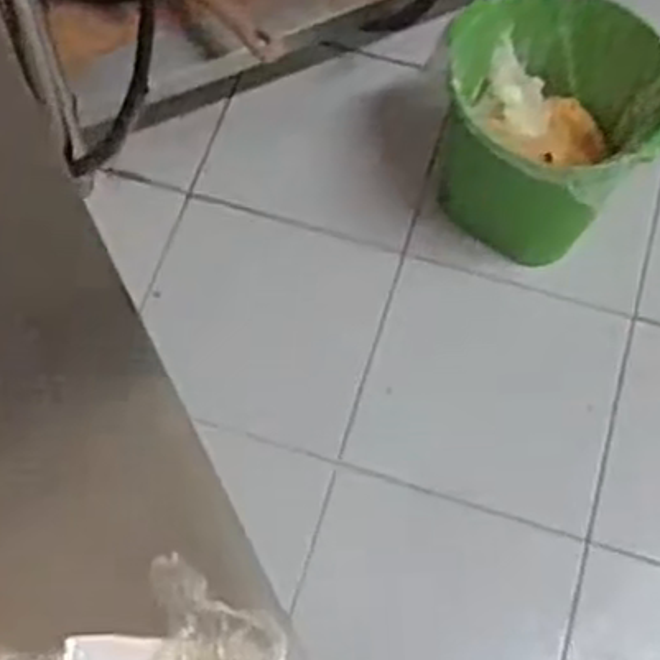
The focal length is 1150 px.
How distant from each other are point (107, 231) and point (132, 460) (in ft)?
3.161

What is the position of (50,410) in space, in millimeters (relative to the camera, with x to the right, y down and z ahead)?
(-140, 40, 565)

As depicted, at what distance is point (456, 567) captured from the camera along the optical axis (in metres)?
1.317

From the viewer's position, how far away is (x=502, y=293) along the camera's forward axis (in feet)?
4.836

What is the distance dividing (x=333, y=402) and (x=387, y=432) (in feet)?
0.255

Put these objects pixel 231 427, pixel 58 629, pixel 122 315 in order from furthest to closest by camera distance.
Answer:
pixel 231 427, pixel 122 315, pixel 58 629

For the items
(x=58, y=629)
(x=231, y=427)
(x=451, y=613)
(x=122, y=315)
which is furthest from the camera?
(x=231, y=427)

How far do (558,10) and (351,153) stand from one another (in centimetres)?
33.0

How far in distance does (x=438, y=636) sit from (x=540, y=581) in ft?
0.428

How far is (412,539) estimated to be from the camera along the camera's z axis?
133.4cm

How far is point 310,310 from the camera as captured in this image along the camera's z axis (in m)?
1.457

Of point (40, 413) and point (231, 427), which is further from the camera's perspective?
point (231, 427)

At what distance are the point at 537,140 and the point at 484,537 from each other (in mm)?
481

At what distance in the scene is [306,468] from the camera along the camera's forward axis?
1377 mm

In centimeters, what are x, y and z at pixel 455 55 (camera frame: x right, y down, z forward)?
(14.5, -32.1, 133.6)

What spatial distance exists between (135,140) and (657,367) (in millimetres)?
756

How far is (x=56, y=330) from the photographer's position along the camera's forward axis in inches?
23.00

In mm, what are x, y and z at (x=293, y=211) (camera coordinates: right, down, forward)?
(-52, -167, 1600)

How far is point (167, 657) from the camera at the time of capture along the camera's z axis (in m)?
0.514

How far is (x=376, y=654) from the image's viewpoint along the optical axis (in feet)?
4.358

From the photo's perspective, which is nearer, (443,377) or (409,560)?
(409,560)

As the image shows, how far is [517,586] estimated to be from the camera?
1.301 metres

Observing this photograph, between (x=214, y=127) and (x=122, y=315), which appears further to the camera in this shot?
(x=214, y=127)
